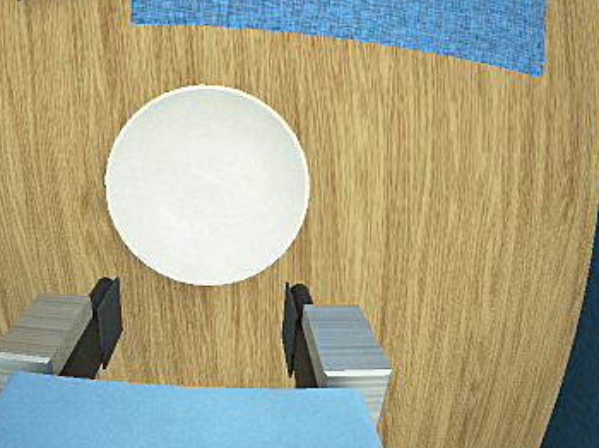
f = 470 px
What is the depth separation between the spot at 240,241 and the spot at 538,315, the farther of the two?
a. 3 inches
b. 5 inches
Answer: a
What is the depth separation between the spot at 278,156 and the spot at 425,399, the farther of the two?
a. 4 inches
b. 6 inches
Answer: a
If I'm looking through this camera, how far away is the bowl at 207,185?
a. 16 inches
b. 5 inches
c. 9 inches
Answer: a
The spot at 240,241 and the bowl at 207,185: distance, in inches?
Answer: 2 inches
